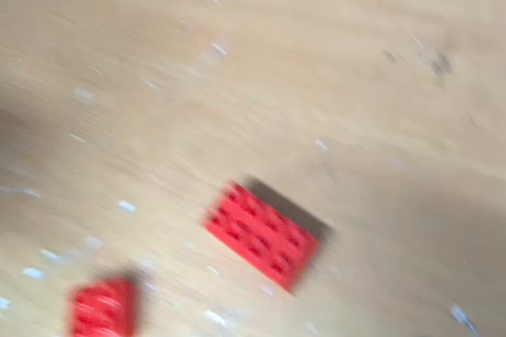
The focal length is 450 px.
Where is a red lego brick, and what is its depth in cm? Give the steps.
Location: (247, 223)
Edges: (217, 205), (303, 266)
Size in pixels = √((303 - 217)² + (266 - 205)²) = 105 px
Actual size ≈ 6.1 cm
Depth = focal length × actual size / size in pixels = 450 × 6.1 / 105 = 26.1 cm
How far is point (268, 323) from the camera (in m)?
0.25
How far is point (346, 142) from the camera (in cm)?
29.3
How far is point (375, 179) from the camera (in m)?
0.28
